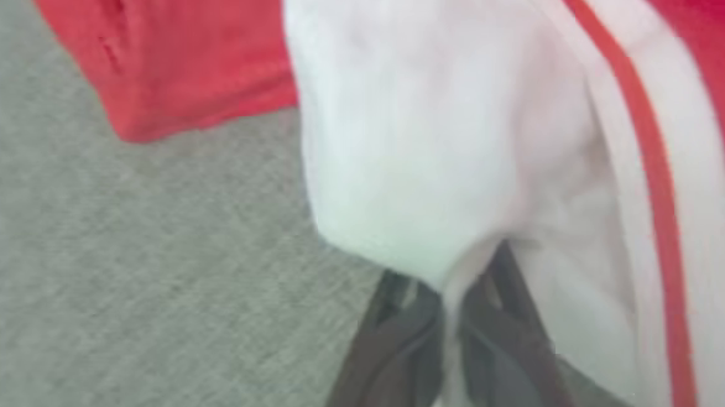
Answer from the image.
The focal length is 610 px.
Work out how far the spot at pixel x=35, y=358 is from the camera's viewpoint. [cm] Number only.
14.3

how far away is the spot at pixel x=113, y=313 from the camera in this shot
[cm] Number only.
14.1

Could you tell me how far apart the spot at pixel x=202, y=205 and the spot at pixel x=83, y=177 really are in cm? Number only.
2.9

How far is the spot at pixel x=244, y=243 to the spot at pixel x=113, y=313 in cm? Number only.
3.2

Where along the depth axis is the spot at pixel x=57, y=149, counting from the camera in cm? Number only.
15.0

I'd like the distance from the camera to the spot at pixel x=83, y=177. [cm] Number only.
14.7

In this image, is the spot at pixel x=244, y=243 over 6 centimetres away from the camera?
Yes

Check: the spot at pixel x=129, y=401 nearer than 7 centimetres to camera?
No

